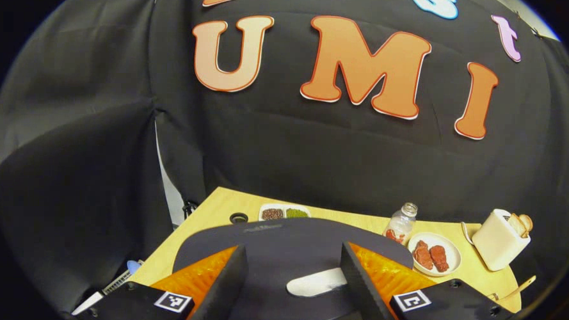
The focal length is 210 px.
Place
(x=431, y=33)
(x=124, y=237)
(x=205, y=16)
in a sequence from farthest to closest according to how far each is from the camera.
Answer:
1. (x=124, y=237)
2. (x=205, y=16)
3. (x=431, y=33)

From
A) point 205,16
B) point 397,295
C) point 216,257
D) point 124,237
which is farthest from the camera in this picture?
point 124,237

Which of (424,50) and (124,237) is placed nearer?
(424,50)

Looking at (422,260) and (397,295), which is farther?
(422,260)

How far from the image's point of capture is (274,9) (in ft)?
1.501

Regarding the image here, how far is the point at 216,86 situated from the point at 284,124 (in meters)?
0.278

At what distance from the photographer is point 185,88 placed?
2.263 ft

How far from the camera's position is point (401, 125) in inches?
20.23

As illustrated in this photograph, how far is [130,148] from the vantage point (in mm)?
646

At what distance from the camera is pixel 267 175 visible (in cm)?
70.3

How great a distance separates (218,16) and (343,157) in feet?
2.249

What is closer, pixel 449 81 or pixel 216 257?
pixel 216 257

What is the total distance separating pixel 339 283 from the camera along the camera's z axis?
113 millimetres

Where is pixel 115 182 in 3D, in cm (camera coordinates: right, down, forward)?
(-65.9, 9.7, 59.1)

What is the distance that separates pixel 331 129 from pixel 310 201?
29.4 centimetres

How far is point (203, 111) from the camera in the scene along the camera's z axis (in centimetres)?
68.8

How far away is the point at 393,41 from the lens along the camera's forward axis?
16.19 inches

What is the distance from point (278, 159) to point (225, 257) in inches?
21.56

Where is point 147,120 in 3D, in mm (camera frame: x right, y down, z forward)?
(-573, -191, 703)

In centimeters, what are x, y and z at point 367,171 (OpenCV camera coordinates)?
(25.8, 4.1, 59.7)

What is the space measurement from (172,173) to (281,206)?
0.627 meters

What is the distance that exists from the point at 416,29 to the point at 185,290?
725 millimetres

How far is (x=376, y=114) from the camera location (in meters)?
0.522
